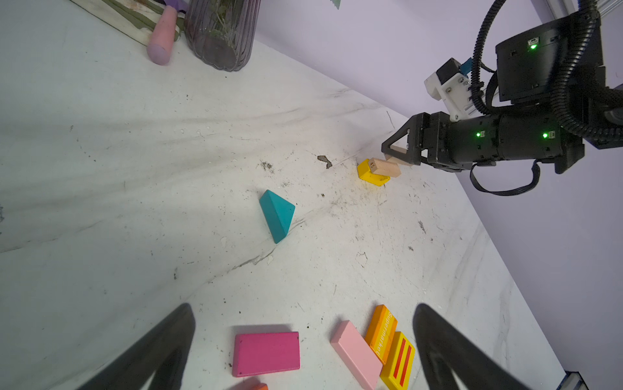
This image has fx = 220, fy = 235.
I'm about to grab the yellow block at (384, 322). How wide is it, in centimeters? approximately 3.4 centimeters
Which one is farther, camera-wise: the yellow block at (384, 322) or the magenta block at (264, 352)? the yellow block
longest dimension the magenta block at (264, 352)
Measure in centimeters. approximately 6.1 centimeters
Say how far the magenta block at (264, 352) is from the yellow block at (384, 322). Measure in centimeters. approximately 16.2 centimeters
